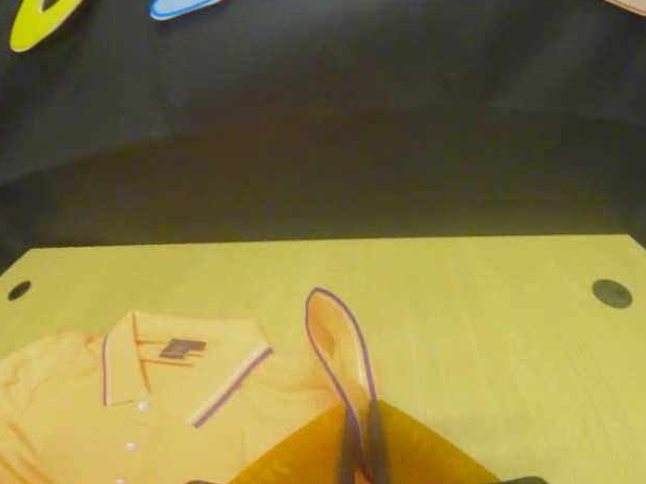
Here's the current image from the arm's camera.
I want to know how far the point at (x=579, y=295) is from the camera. 11.0 inches.
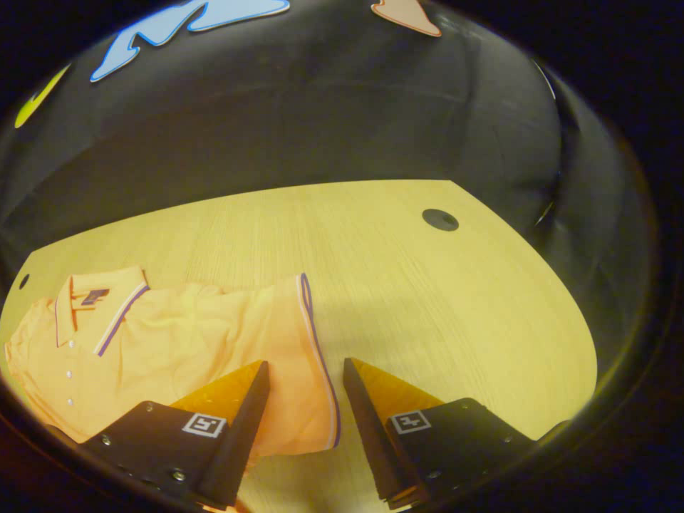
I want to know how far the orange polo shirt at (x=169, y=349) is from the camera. 5.1 inches.
